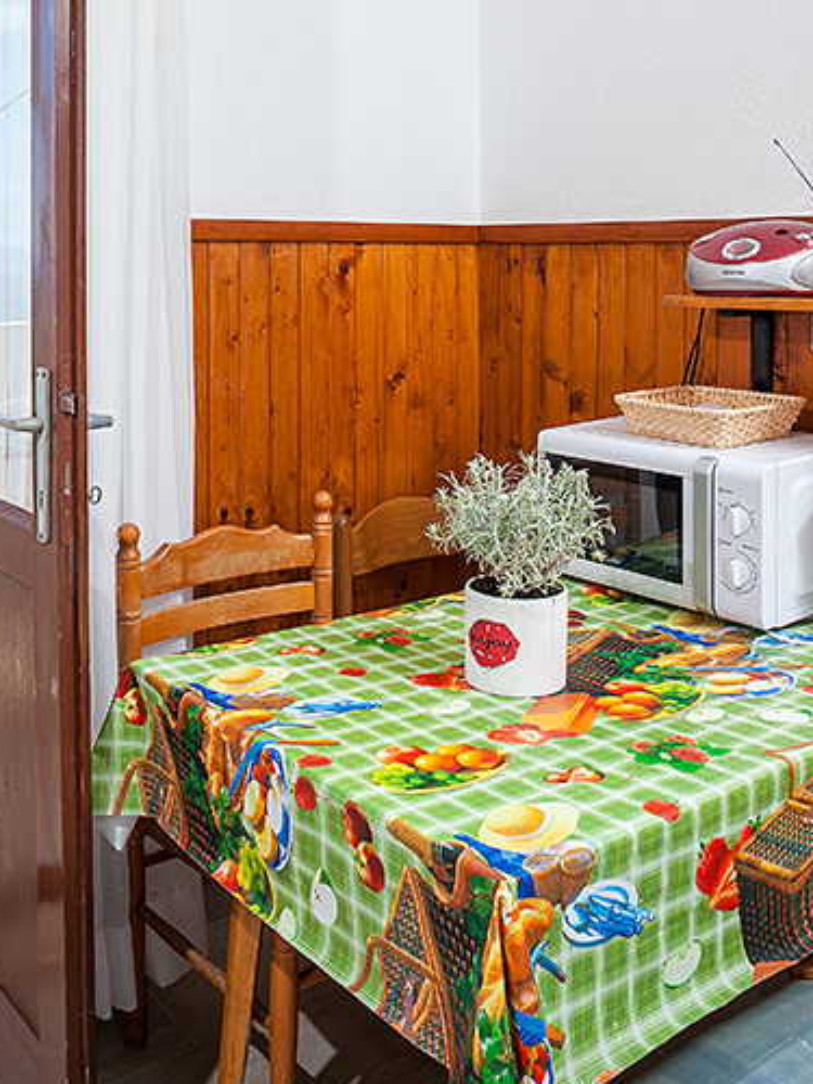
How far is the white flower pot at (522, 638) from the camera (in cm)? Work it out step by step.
Edges: (486, 580), (486, 693)
True size: about 14.6 cm
Size in pixels = 693 - 580 = 113 px
Focal length: about 1250 px
Depth = focal length * true size / size in pixels = 1250 * 14.6 / 113 = 161.5 cm
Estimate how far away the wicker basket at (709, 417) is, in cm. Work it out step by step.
Edges: (615, 401), (798, 420)
True size: about 29.0 cm
Size in pixels = sqrt((798 - 615)^2 + (420 - 401)^2) = 184 px
Depth = focal length * true size / size in pixels = 1250 * 29.0 / 184 = 197.0 cm
